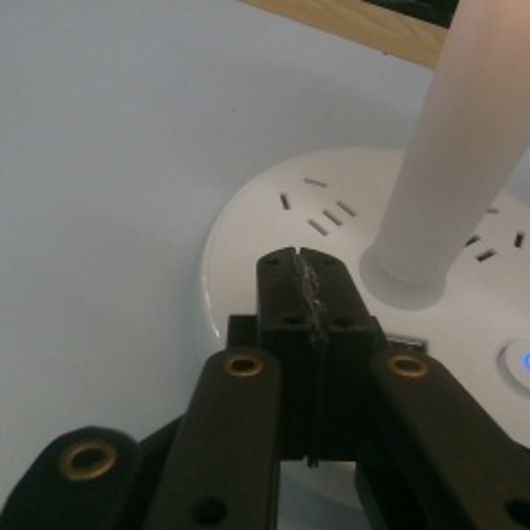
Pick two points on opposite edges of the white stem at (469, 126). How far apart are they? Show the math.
True span ~ 2.2 cm
Opposite edges: (424, 97), (520, 160)
Span in pixels = sqrt((520 - 424)**2 + (160 - 97)**2) = 115 px
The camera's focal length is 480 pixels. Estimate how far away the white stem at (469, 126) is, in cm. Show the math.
Depth = focal length * true span / span in pixels = 480 * 2.2 / 115 = 9.2 cm
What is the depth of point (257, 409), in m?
0.062
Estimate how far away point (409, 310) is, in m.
0.129
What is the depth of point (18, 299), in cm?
16.0
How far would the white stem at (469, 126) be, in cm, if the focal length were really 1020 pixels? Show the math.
Depth = focal length * true span / span in pixels = 1020 * 2.2 / 115 = 19.5 cm
